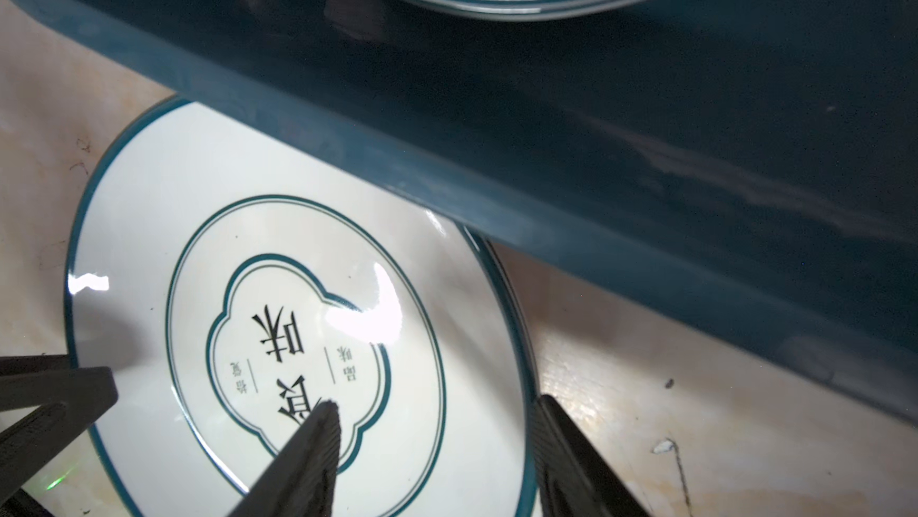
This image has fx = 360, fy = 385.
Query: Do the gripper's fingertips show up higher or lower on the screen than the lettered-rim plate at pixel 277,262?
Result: Lower.
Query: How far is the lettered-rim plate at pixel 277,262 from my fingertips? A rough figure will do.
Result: Around 8 centimetres.
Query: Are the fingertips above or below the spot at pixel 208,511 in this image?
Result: Above.
